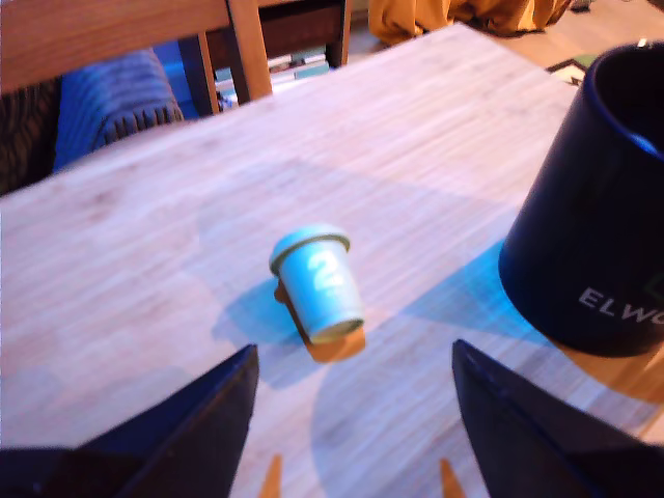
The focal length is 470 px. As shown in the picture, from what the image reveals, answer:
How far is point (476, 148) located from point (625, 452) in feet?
0.804

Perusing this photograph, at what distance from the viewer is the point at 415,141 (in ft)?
0.934

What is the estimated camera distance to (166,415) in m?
0.089

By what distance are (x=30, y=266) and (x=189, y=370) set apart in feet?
0.317

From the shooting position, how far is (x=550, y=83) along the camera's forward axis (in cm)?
32.8

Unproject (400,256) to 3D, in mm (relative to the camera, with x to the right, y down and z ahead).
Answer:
(32, 2, 230)

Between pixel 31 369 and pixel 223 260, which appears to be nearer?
pixel 31 369

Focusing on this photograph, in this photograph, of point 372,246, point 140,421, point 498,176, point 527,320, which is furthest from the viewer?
point 498,176

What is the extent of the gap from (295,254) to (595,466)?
5.47 inches

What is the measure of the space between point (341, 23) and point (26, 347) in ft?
3.968

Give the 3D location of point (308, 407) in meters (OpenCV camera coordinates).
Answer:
(-0.010, 0.060, 0.182)

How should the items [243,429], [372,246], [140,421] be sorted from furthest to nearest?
1. [372,246]
2. [243,429]
3. [140,421]

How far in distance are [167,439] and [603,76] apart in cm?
18.3

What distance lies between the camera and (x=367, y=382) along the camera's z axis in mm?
189

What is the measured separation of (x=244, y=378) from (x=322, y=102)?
9.14 inches

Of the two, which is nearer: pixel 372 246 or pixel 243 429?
pixel 243 429

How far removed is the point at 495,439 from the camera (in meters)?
0.098

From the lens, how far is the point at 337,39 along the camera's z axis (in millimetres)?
1245

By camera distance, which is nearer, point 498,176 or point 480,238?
point 480,238

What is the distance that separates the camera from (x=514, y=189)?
26.2 cm

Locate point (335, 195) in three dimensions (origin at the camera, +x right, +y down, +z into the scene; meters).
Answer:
(0.000, -0.031, 0.254)

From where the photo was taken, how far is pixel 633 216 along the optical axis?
149 mm

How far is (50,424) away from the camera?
17.5 cm
